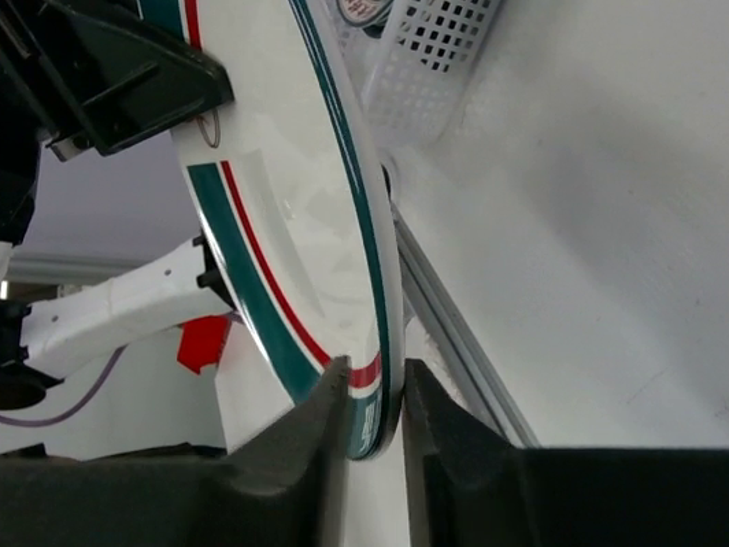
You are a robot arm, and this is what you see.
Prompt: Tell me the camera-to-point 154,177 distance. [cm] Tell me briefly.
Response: Approximately 74.6 centimeters.

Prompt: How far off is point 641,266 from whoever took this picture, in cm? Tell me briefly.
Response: I'd estimate 30.2 centimeters.

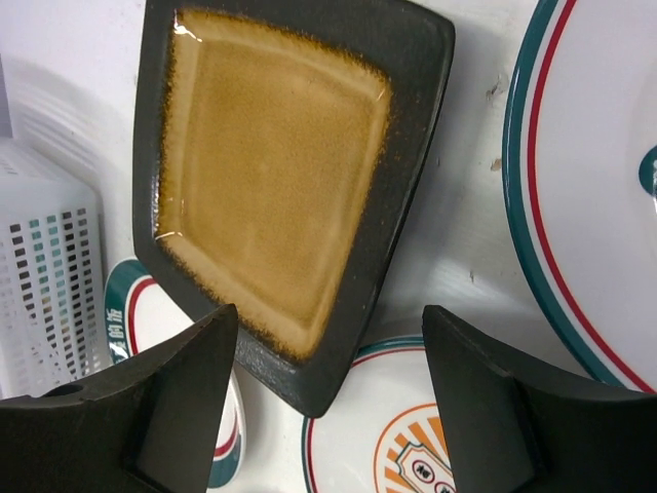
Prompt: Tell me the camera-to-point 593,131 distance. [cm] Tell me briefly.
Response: Approximately 13.2 centimeters.

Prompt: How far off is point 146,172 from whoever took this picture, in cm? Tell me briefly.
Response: I'd estimate 27.5 centimeters.

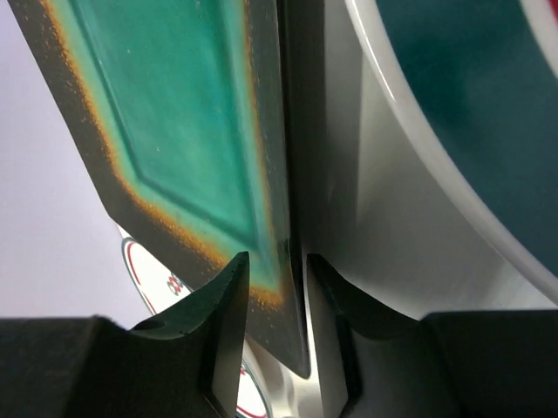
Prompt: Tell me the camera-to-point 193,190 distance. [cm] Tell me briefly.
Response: Approximately 17.9 centimeters.

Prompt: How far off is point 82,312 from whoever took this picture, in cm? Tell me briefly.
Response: I'd estimate 39.0 centimeters.

